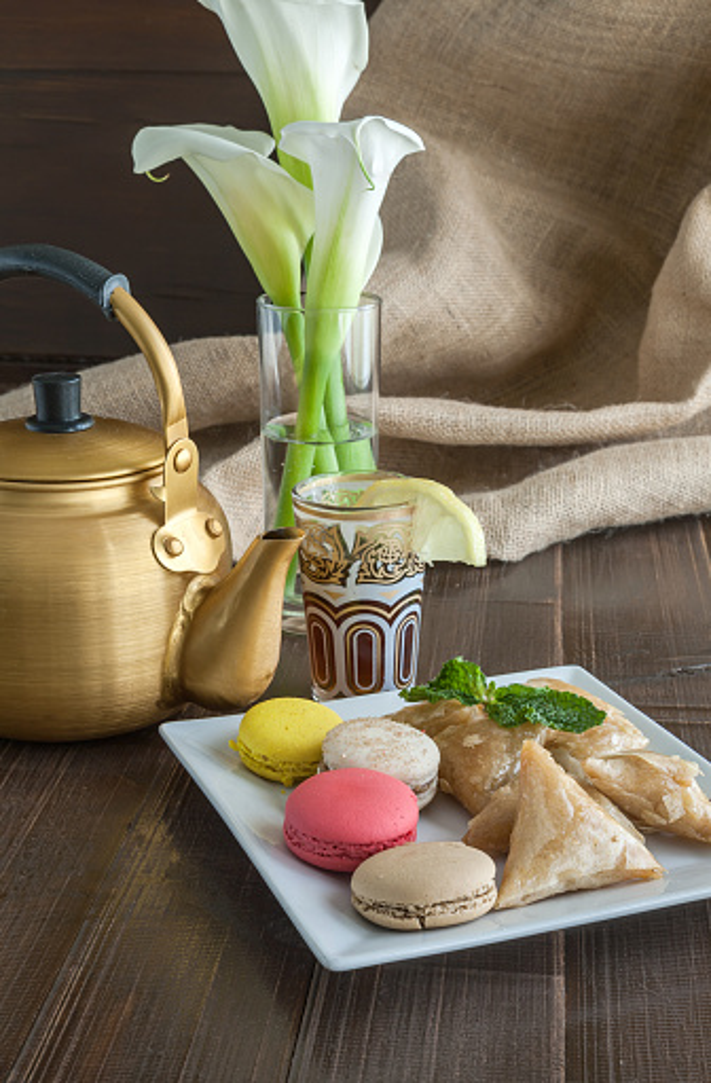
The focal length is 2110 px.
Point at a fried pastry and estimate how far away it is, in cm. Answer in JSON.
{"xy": [506, 811], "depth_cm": 69.4}
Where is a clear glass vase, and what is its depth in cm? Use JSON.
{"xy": [316, 405], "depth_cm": 90.3}
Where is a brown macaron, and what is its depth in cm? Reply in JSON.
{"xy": [424, 885], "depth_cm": 64.2}
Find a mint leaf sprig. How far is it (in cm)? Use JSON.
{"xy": [508, 699], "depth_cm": 75.4}
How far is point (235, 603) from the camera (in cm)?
79.5
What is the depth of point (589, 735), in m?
0.74
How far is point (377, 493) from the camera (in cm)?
83.2
